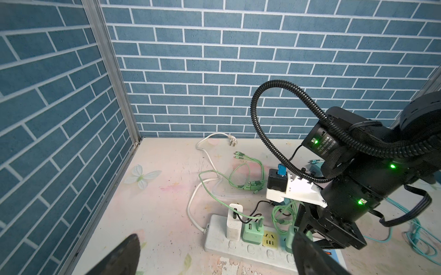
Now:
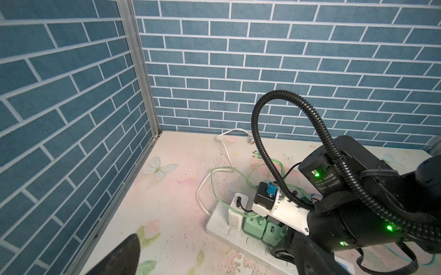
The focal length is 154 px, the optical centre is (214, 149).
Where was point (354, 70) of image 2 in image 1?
[318, 73]
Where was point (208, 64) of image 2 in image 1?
[185, 70]
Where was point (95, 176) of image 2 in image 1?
[71, 192]
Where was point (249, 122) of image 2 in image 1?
[229, 124]
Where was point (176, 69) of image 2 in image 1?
[153, 75]
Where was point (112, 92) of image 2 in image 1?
[85, 102]
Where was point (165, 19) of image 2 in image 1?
[138, 26]
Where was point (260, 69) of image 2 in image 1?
[235, 74]
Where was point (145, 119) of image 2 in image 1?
[124, 127]
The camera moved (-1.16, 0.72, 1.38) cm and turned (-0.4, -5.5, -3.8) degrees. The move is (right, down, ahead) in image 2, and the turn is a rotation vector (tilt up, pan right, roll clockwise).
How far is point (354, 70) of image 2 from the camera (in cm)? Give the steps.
In image 1: (318, 73)
Lens distortion: small
Without the rotation = (318, 73) rotated by (0.4, 5.5, 3.8) degrees = (347, 74)
Parallax in x = 347 - 354 = -7 px, too small to triangulate
Depth by eye ~ 52.3 cm
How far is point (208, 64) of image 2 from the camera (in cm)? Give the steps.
In image 1: (185, 70)
Lens distortion: small, but non-square pixels can throw off triangulation
Depth by eye ~ 56.1 cm
